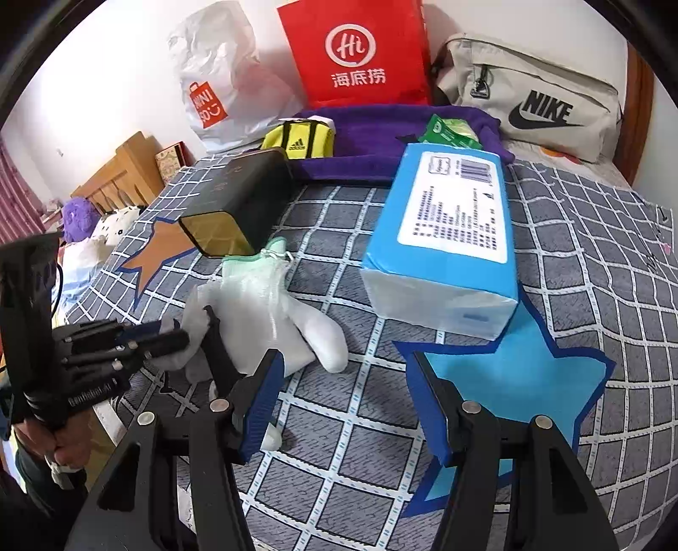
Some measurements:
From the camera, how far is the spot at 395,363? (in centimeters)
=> 15.7 cm.
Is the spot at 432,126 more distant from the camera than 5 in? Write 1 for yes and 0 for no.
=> 1
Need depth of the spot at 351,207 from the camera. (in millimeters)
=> 257 mm.
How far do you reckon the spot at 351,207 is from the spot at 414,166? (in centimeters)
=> 8.7 cm.
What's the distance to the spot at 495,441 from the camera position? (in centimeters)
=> 5.6 cm.
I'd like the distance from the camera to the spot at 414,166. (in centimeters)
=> 18.5 cm.
